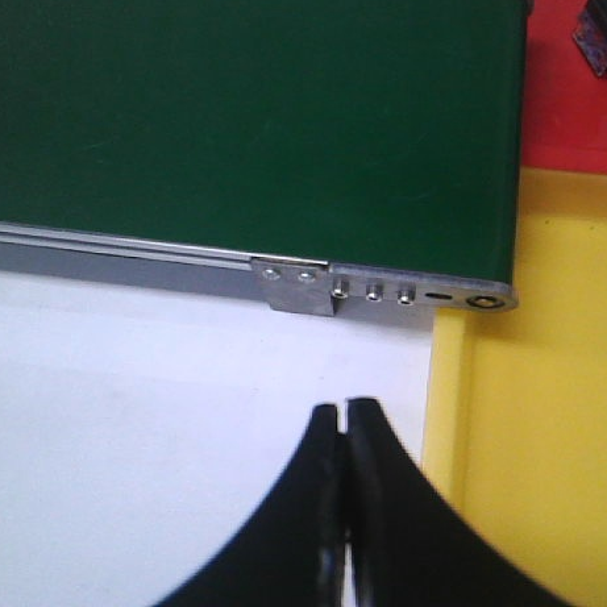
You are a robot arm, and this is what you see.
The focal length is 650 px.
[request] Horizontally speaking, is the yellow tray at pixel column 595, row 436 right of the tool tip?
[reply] yes
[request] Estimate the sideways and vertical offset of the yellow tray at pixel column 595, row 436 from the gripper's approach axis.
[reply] right 116 millimetres, then down 108 millimetres
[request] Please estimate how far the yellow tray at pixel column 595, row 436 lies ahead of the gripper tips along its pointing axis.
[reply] roughly 165 millimetres
